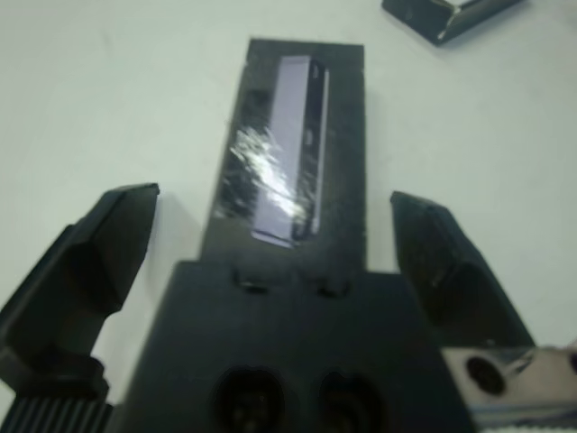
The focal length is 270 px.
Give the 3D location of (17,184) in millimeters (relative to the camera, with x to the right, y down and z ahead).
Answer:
(-123, -16, 126)

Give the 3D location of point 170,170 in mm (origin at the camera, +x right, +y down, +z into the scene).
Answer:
(-49, -23, 128)

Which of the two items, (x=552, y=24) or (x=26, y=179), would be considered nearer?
(x=26, y=179)

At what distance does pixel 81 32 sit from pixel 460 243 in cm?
24.0

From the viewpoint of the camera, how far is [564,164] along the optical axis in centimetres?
12.5

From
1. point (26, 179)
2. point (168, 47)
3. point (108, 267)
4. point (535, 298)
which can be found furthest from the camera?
point (168, 47)

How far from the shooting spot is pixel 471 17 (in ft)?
0.489

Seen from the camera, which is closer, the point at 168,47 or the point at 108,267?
the point at 108,267

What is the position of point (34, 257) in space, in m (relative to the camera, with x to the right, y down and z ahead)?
(-0.102, 0.017, 0.112)

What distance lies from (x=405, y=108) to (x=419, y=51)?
4.6cm

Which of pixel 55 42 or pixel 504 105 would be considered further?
pixel 55 42

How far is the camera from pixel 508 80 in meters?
0.146

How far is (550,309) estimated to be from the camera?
10.1 cm

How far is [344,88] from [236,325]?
0.095 metres

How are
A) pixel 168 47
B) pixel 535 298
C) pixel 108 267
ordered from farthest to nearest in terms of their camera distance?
1. pixel 168 47
2. pixel 535 298
3. pixel 108 267

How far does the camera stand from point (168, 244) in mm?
114

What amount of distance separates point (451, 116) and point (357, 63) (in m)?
0.065

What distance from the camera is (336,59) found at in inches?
4.31

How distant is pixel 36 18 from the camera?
18.0cm

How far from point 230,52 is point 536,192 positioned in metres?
0.174

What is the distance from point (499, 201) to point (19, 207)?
0.219m

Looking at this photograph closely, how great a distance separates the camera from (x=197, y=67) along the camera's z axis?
0.154m

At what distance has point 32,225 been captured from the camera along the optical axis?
0.118 meters
